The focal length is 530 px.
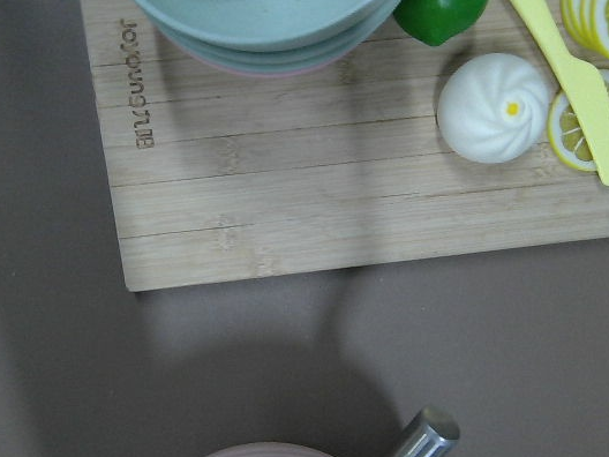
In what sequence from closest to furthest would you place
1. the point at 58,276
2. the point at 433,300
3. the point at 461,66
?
the point at 461,66, the point at 58,276, the point at 433,300

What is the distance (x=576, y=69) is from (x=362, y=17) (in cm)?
17.9

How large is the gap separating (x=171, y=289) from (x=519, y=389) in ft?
0.79

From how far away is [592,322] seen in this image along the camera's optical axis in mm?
361

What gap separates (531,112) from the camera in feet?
0.95

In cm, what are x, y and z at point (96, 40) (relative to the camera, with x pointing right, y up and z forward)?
(-11.6, 10.4, 29.3)

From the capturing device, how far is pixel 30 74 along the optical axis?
300 millimetres

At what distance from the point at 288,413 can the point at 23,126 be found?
0.799 feet

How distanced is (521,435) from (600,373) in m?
0.07

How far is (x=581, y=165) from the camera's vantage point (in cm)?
33.1

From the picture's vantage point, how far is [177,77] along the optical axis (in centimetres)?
30.0

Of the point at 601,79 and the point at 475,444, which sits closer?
the point at 601,79

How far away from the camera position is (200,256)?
1.049 feet

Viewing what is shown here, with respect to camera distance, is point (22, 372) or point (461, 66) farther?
point (22, 372)

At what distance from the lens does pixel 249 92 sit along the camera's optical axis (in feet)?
1.00

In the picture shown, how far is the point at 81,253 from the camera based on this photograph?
1.055 ft

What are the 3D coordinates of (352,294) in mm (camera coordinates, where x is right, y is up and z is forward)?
(31, -43, 343)

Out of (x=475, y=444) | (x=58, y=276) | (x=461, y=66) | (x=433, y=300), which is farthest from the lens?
(x=475, y=444)

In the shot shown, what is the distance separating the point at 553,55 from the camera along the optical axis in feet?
1.03

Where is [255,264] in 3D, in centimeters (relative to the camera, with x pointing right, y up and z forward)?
(-3.0, -2.2, 32.4)

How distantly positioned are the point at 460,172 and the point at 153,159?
0.602 ft

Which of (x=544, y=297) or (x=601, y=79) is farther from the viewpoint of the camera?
(x=544, y=297)

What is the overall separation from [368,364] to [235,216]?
13.2 cm
